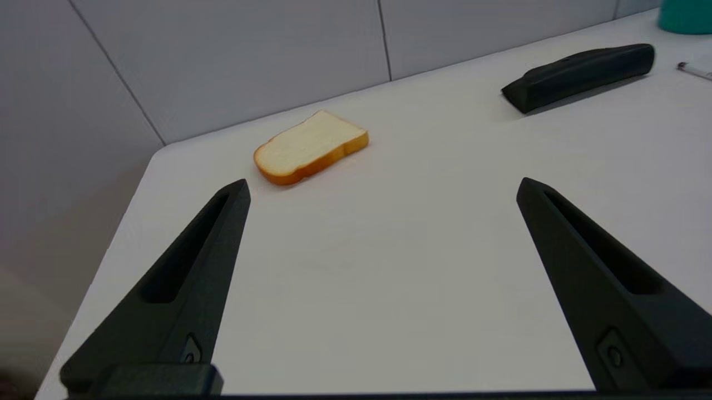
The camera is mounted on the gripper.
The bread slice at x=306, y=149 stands 22 mm high.
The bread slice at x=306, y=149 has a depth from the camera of 459 mm.
